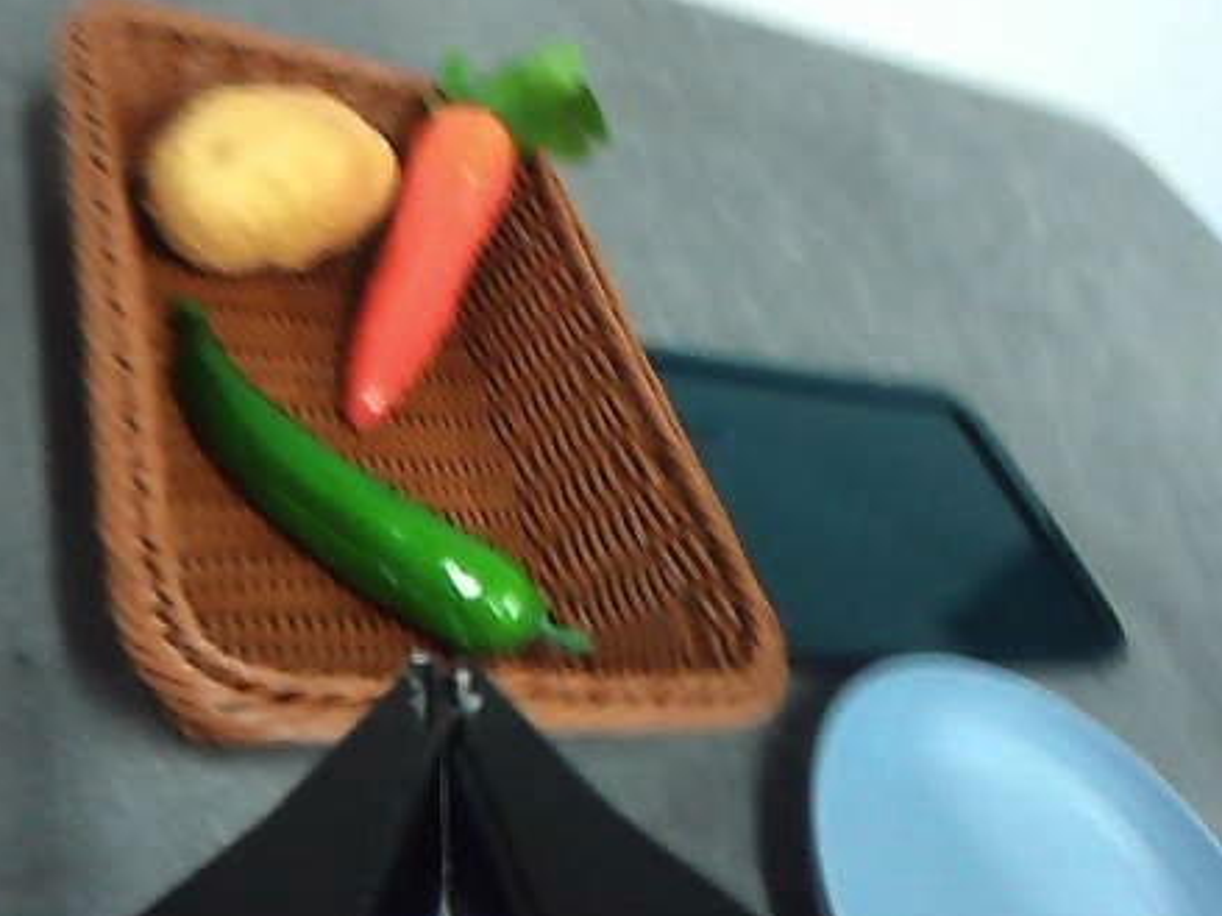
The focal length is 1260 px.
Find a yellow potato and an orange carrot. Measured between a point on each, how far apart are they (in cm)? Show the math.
Yellow potato: at (271, 176), depth ≈ 42.0 cm
Orange carrot: at (424, 260), depth ≈ 44.2 cm
Gap in the image plane ≈ 5.6 cm
Depth gap = 44.2 - 42.0 = 2.2 cm
Total distance = sqrt(gap in the image plane^2 + depth gap^2) = sqrt(5.6^2 + 2.2^2) = 6.0 cm
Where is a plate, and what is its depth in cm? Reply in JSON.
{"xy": [1009, 847], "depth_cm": 44.8}
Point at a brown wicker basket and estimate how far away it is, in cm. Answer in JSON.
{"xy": [140, 533], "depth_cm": 29.7}
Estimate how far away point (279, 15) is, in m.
0.62
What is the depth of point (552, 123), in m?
0.48
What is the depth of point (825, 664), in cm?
47.4
